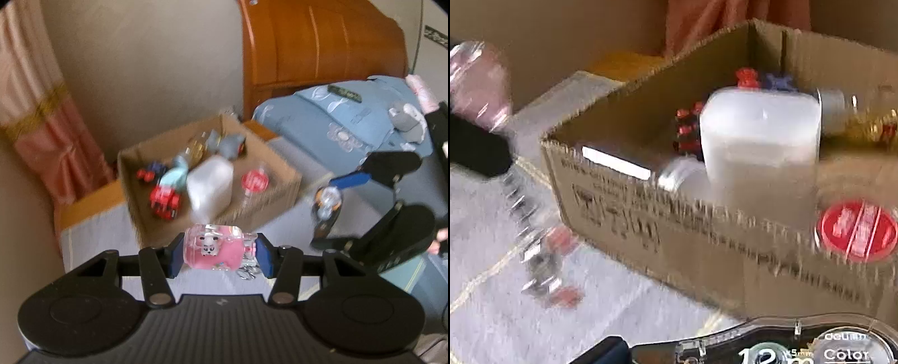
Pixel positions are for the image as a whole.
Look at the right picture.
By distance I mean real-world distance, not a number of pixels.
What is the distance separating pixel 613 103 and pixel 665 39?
53.7 cm

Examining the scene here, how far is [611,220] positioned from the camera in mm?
306

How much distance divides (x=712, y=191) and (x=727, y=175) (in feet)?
0.067

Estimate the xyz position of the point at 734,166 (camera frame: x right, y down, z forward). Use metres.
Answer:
(0.033, -0.009, 0.274)

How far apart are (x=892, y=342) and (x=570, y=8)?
720 mm

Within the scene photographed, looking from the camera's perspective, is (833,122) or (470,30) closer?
(833,122)

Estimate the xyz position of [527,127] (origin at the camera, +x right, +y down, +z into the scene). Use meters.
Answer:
(-0.144, -0.054, 0.470)

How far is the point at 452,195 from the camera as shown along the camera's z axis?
1.322 ft

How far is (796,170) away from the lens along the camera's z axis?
0.861 feet

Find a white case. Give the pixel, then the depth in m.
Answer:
(758,157), 0.265 m

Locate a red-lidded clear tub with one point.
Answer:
(859, 228)

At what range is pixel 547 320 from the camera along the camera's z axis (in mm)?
299

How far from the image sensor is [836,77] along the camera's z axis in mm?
427

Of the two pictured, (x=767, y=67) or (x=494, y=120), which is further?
(x=767, y=67)

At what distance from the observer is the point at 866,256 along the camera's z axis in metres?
0.239

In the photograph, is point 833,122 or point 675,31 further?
point 675,31

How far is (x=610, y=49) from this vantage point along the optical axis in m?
0.825

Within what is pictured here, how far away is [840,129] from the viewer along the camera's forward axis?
1.212 feet

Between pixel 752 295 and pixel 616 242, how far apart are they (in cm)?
10.0
